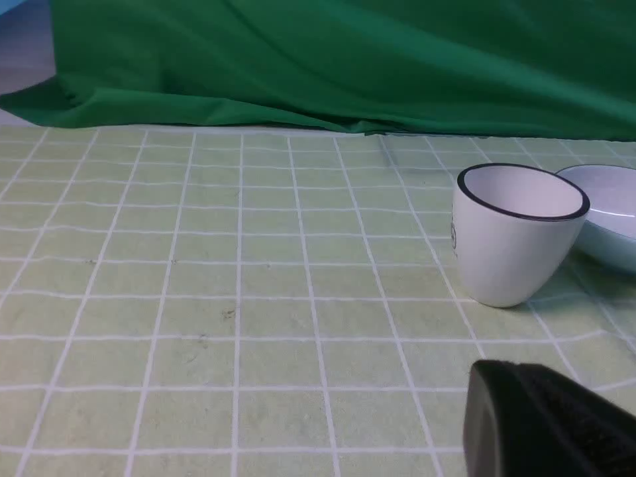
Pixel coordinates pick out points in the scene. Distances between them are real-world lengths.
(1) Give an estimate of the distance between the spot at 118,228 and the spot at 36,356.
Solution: ~137 millimeters
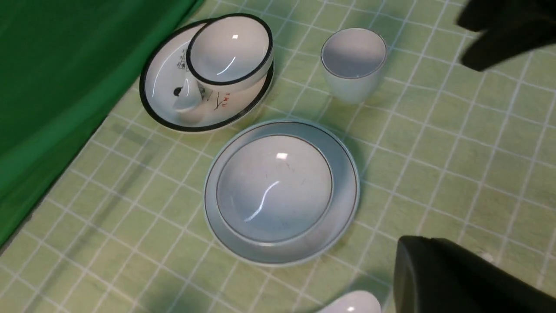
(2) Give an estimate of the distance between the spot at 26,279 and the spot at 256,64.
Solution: ~385 millimeters
